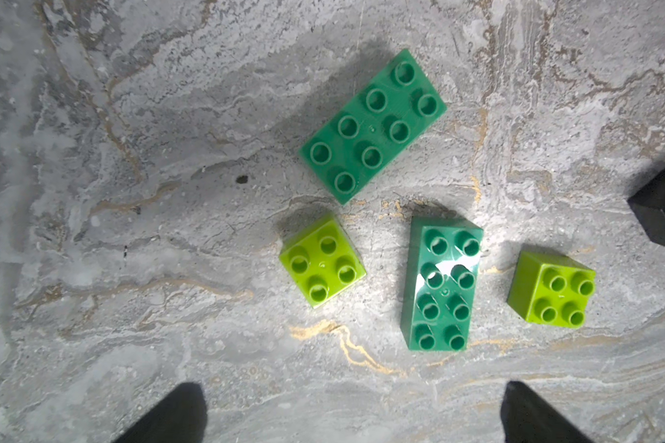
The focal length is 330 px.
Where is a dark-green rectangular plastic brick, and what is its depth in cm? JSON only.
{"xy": [395, 108], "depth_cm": 14.3}
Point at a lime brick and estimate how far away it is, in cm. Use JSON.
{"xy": [320, 259], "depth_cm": 15.4}
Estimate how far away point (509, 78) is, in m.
0.162
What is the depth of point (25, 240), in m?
0.158
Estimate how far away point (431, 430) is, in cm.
20.4
